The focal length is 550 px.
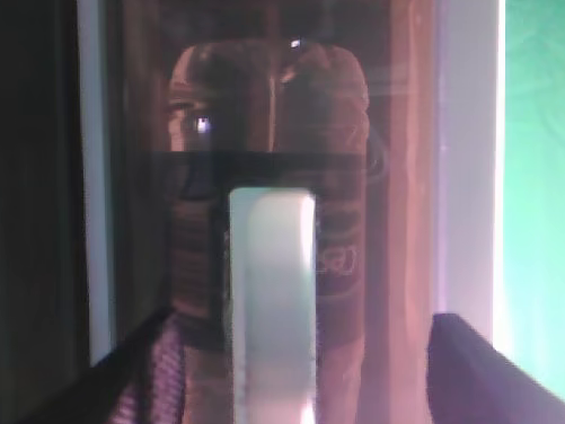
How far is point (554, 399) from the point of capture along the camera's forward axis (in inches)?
3.32

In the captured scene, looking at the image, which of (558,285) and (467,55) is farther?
(558,285)

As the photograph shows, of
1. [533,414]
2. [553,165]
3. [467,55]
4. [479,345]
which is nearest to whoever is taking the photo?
[533,414]

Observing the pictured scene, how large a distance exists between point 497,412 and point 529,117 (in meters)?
0.278

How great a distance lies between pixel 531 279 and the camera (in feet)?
1.058

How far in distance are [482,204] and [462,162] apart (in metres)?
0.011

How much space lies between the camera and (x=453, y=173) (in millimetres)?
133

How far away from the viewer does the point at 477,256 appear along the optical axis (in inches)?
5.18

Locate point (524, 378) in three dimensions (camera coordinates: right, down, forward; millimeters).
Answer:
(39, 26, 88)

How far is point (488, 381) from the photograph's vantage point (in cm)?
8.9

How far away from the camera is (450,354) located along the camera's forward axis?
10.3cm

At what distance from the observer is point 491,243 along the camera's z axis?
13.2cm

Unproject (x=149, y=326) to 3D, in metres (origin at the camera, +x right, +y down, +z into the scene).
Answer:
(-0.025, 0.021, 0.105)

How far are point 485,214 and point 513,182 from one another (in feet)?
0.687

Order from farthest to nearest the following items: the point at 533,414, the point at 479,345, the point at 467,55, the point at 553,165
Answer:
the point at 553,165 → the point at 467,55 → the point at 479,345 → the point at 533,414

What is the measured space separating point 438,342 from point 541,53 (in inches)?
10.80

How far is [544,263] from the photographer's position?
0.322 m

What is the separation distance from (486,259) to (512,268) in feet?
0.692

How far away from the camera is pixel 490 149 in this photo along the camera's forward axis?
0.432ft

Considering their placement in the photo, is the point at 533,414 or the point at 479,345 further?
the point at 479,345

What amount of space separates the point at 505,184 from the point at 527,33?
93 mm

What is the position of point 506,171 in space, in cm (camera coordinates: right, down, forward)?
(13.3, -2.4, 32.2)

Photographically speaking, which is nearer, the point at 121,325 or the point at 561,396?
the point at 121,325
